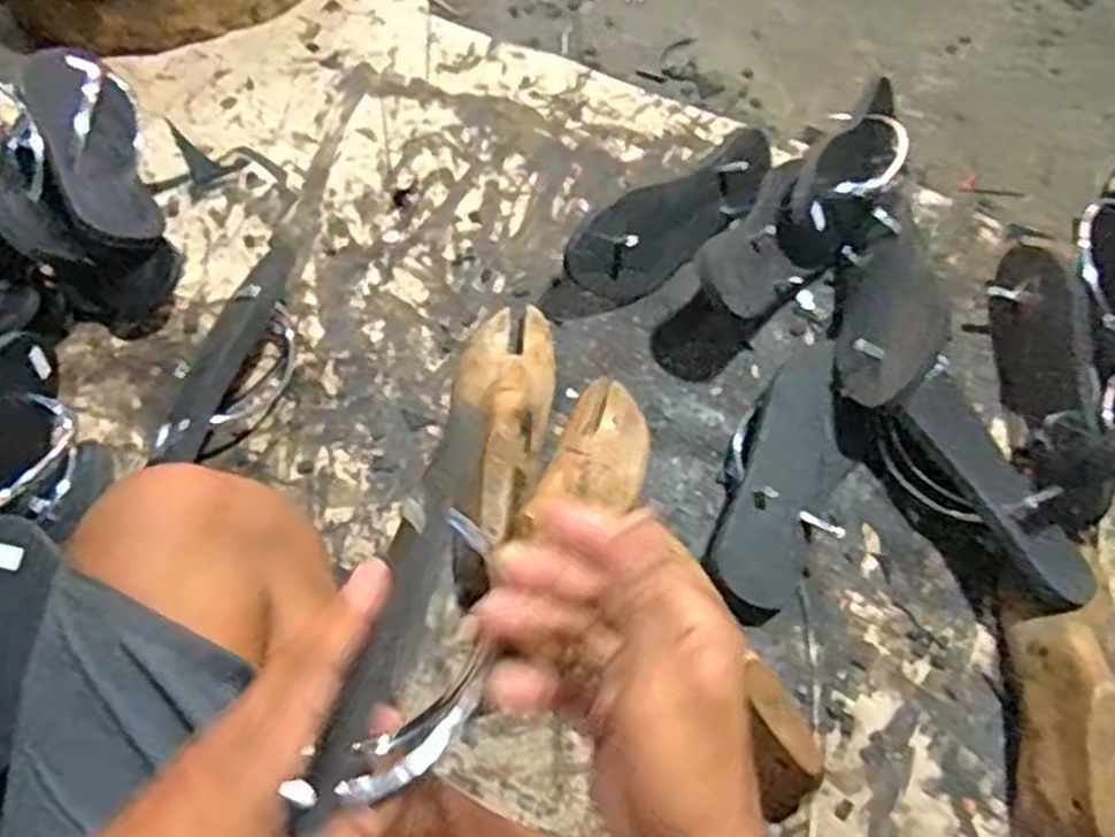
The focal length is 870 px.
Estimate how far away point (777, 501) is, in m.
0.670
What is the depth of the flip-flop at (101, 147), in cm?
73.8
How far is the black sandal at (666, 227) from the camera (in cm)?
76.6
